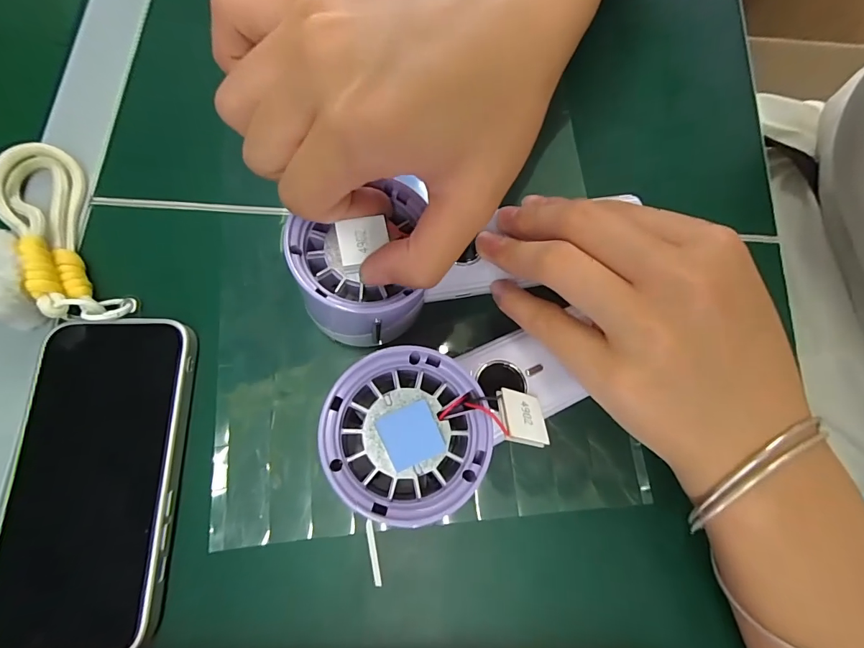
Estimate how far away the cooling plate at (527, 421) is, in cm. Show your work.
Edge pixels: (501, 388), (548, 445)
Physical size ≈ 3.0 cm
Size in pixels = sqrt((548 - 501)^2 + (445 - 388)^2) = 74 px
Focal length ≈ 420 px
Distance = focal length * physical size / size in pixels = 420 * 3.0 / 74 = 17.0 cm
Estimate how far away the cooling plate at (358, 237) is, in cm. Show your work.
Edge pixels: (338, 245), (389, 235)
Physical size ≈ 2.1 cm
Size in pixels = sqrt((389 - 338)^2 + (245 - 235)^2) = 52 px
Distance = focal length * physical size / size in pixels = 420 * 2.1 / 52 = 17.0 cm
